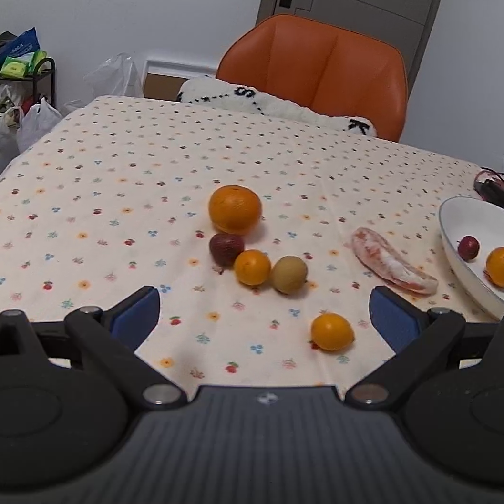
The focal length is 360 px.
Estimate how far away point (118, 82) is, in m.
1.405
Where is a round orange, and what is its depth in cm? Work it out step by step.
Position in the image: (234, 207)
Edges: (208, 205), (261, 213)
Apparent span = √((261 - 208)² + (213 - 205)²) = 54 px
Actual span ≈ 4.2 cm
Distance = focal length · actual span / apparent span = 360 · 4.2 / 54 = 28.0 cm
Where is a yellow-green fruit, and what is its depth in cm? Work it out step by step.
Position in the image: (289, 271)
Edges: (280, 292), (297, 257)
Apparent span = √((297 - 280)² + (292 - 257)²) = 39 px
Actual span ≈ 2.7 cm
Distance = focal length · actual span / apparent span = 360 · 2.7 / 39 = 24.9 cm
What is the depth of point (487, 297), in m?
0.243
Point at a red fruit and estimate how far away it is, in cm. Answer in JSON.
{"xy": [469, 245], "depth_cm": 31.3}
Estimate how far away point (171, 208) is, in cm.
30.1
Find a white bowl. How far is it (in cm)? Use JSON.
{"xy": [493, 226], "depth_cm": 36.6}
